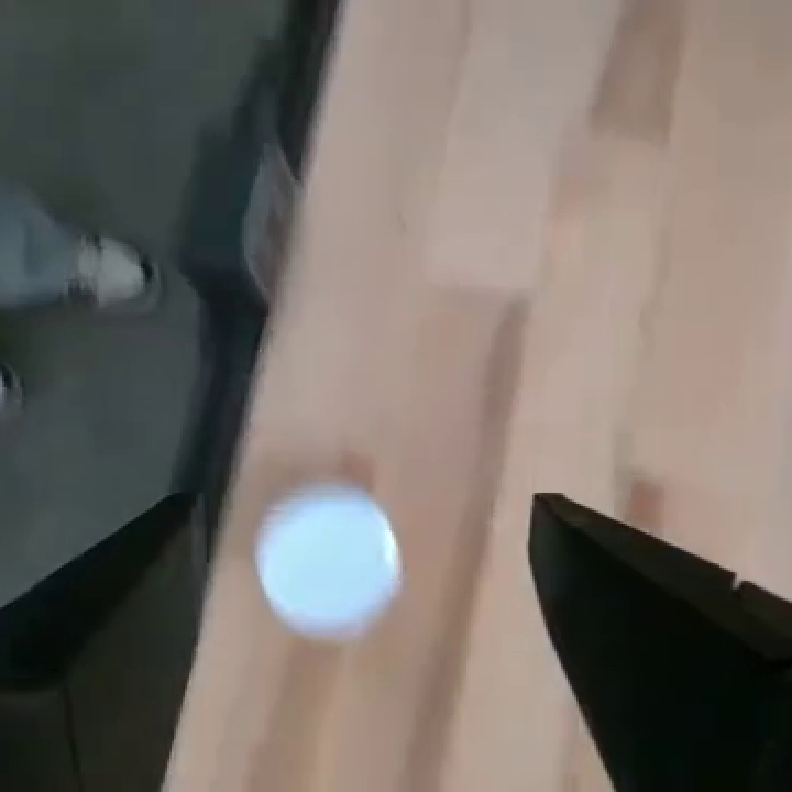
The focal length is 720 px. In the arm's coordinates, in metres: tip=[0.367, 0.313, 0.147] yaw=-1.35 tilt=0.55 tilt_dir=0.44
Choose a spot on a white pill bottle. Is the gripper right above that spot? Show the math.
White pill bottle: pixel (331, 559)
Going straight down, the gripper lands at: (393, 523)
Error right in the picture ≈ -0.017 m
Error up in the picture ≈ -0.010 m
Picture right, in the arm's axes = (cos(yaw), sin(yaw)) = (cos(-1.35), sin(-1.35)) = (0.219, -0.976)
Picture up, in the arm's axes = (-sin(yaw), cos(yaw)) = (0.976, 0.219)
Move = error right × picture right + error up × picture up = -0.017 × (0.219, -0.976) + (-0.010) × (0.976, 0.219) = (-0.013, 0.014) m
Target = tip + move = (0.367, 0.313) + (-0.013, 0.014) = (0.354, 0.327) m
Length of the move = √((-0.013)² + 0.014²) = 0.019 m
Lined up (within 0.02 m)? 0.019 < 0.02, so yes
